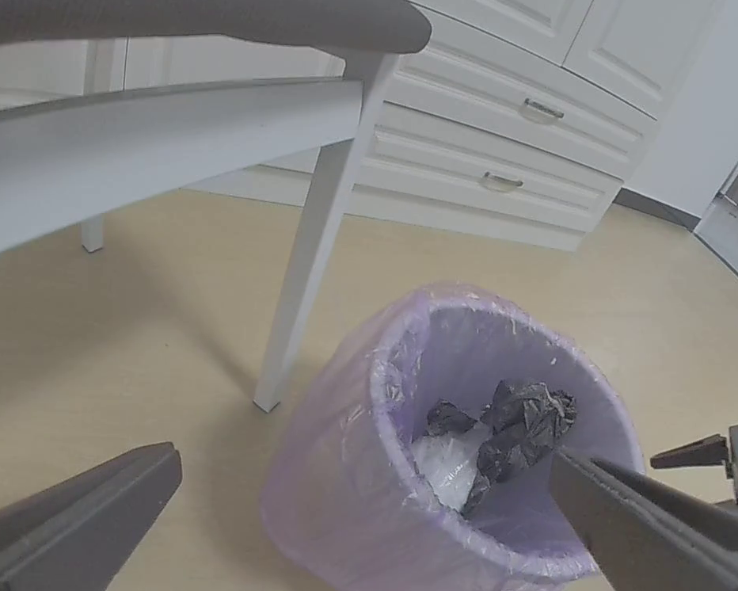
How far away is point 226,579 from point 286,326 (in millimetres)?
250

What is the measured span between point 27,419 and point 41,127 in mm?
423

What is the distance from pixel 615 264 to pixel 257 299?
3.781 ft

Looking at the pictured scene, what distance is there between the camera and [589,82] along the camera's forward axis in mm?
758

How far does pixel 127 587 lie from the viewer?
0.957ft

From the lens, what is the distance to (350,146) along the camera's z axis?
0.892 ft

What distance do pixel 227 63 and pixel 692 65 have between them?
3.590ft

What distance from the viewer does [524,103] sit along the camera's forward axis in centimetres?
76.1

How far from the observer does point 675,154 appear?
1714mm

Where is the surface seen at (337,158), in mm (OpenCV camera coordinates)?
(-22, -97, 280)

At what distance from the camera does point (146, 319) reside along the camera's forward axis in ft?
1.676

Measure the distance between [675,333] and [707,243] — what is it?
5.750ft

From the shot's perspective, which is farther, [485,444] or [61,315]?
[61,315]

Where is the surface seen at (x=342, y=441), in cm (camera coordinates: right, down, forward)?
(-1.6, 8.8, 24.3)

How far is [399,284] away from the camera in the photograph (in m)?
0.764

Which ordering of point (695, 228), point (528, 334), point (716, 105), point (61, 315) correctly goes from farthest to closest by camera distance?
point (695, 228)
point (716, 105)
point (61, 315)
point (528, 334)

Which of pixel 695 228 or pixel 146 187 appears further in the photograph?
pixel 695 228

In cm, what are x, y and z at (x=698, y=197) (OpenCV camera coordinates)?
(197.0, -53.5, 199.8)

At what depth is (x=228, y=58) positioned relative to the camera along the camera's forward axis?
0.590 m

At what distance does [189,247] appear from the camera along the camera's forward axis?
0.645 m

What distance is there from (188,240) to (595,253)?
3.892 ft

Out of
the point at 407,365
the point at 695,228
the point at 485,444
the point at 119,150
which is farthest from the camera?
the point at 695,228
